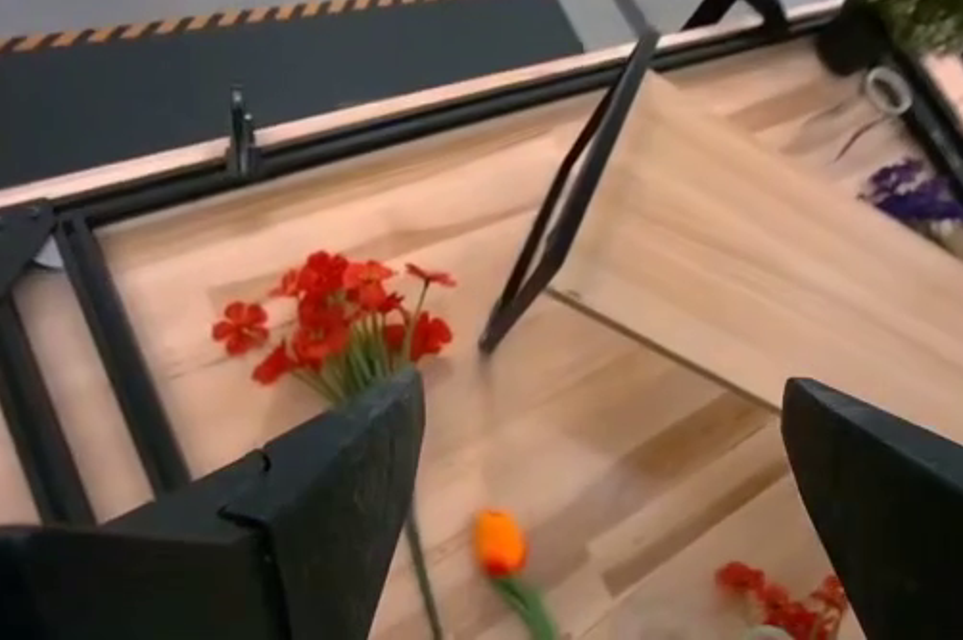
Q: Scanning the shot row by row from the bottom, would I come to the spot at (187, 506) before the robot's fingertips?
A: yes
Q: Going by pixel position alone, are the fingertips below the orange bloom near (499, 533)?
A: no
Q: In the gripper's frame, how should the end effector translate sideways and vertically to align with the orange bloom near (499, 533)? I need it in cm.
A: 5.0 centimetres left, 24.2 centimetres down
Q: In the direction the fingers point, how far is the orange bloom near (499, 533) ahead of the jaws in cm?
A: ~25.0 centimetres
